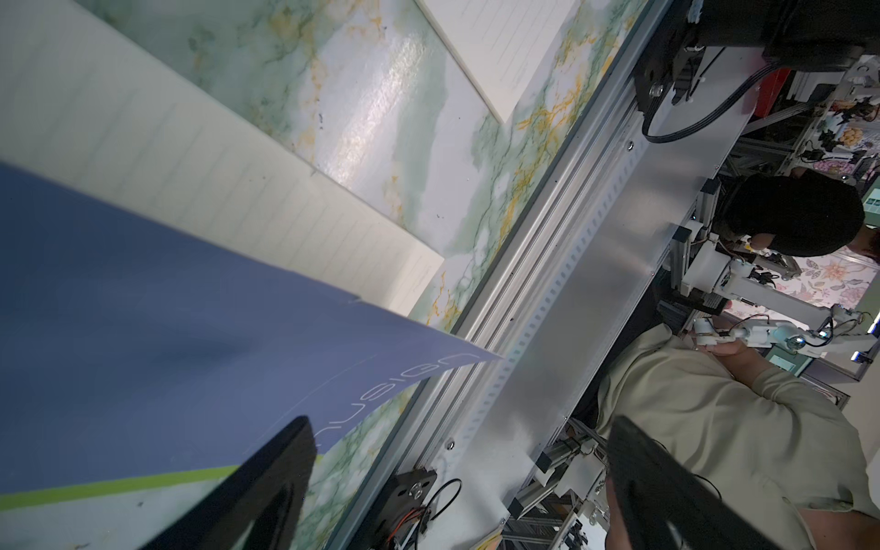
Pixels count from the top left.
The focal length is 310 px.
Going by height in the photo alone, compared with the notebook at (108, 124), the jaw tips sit lower.
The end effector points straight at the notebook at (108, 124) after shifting 3.9 inches left and 3.2 inches up.
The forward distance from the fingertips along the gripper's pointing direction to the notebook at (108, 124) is 1.3 inches.
